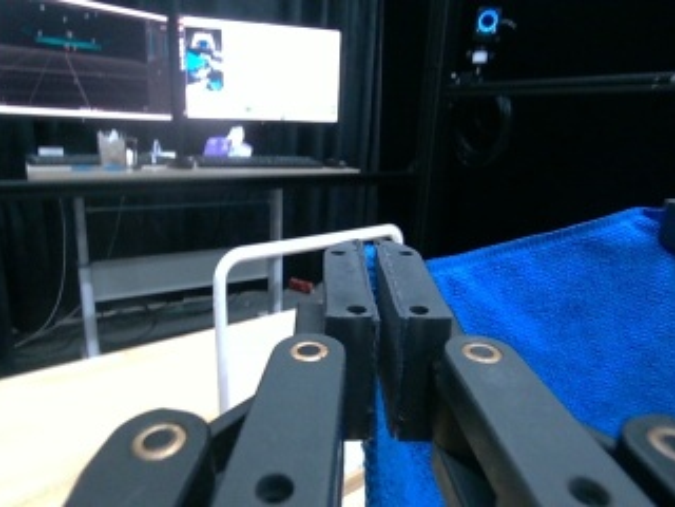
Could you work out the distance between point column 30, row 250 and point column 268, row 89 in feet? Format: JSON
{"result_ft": 3.7}
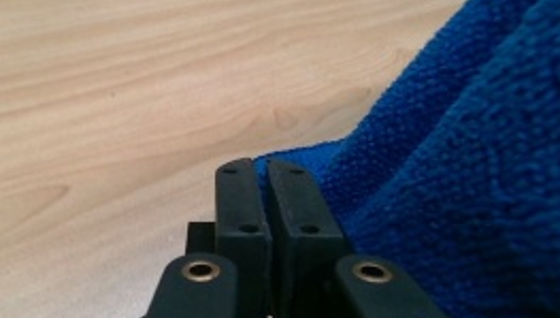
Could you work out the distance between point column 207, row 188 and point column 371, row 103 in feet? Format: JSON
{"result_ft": 0.4}
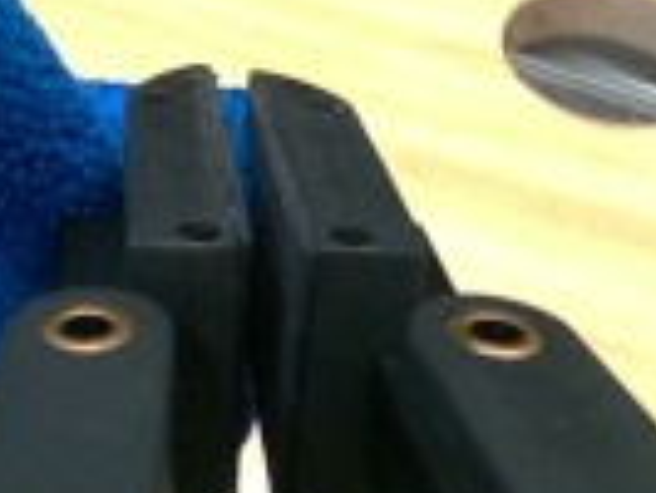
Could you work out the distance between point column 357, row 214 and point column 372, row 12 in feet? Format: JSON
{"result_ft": 0.6}
